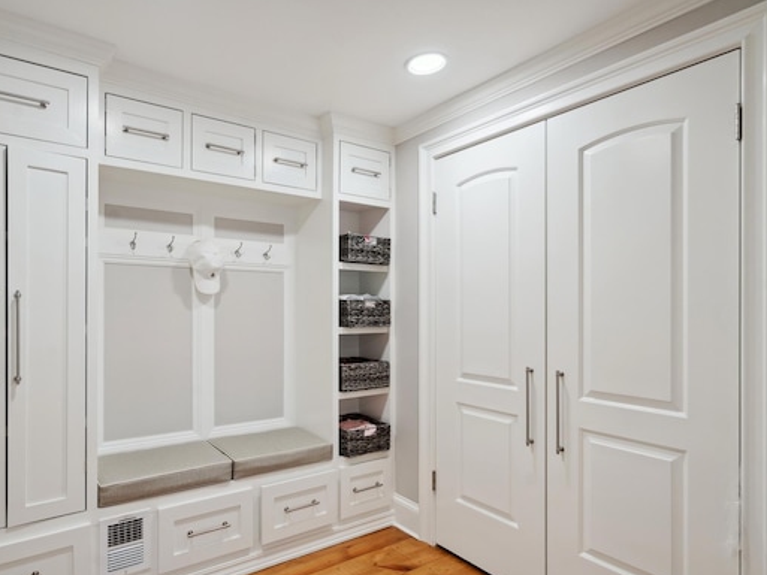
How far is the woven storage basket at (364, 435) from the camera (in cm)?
277.1
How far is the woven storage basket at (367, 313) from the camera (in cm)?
279.1
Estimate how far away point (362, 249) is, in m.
2.801
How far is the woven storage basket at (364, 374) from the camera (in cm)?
281.2
